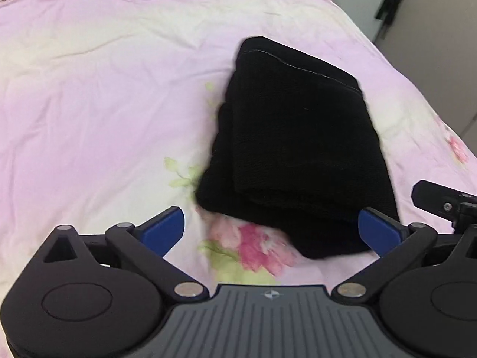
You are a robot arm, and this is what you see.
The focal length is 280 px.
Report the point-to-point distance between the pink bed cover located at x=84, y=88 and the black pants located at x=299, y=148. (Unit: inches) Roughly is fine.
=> I get 15 inches.
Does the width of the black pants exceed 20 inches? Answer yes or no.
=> No.
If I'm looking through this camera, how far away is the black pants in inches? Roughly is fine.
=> Its depth is about 11 inches.
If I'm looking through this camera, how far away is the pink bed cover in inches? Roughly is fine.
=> 15 inches or so.
